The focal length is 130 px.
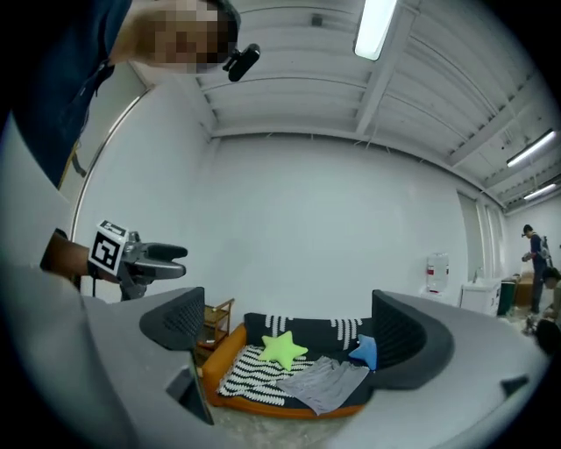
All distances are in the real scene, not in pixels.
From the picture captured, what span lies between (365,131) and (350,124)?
0.851 feet

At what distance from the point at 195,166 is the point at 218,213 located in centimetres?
90.8

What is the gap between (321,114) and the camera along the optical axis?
1.54 m

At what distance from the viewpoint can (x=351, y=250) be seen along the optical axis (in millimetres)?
1270

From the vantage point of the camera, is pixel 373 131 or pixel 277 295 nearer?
pixel 277 295

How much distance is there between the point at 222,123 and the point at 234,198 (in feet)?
4.79

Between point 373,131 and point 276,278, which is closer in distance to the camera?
point 276,278

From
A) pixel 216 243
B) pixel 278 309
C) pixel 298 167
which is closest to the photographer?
pixel 278 309

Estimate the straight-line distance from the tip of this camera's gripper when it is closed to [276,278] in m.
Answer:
1.22

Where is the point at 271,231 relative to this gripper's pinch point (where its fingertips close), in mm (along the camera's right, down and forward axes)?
(-109, 34, 1250)

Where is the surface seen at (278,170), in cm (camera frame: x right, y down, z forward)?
(-5.3, -65.0, 156.4)

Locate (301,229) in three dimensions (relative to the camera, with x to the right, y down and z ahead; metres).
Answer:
(0.199, 0.060, 1.352)

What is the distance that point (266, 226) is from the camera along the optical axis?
1.37 meters

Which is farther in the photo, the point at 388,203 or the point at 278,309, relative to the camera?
the point at 388,203

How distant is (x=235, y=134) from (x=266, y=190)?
120.7 cm

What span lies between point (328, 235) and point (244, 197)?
3.334 ft

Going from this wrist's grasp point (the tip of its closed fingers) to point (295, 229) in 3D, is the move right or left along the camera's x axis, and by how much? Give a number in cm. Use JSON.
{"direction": "right", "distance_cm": 14.2}

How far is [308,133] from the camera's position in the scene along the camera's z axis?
1.70m

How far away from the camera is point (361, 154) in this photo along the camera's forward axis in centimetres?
161.3

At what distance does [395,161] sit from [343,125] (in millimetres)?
980

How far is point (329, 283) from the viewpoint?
1.19m

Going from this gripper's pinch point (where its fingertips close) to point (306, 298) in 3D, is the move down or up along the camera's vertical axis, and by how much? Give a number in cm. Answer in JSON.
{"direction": "down", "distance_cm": 66.4}

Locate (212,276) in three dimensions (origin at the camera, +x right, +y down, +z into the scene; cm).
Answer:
(-73.6, 55.9, 124.9)

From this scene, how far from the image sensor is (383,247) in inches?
49.24

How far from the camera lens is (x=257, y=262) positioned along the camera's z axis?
1.28 m

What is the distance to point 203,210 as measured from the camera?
146.3 cm

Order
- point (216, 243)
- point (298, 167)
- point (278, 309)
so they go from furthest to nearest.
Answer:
point (298, 167) → point (216, 243) → point (278, 309)
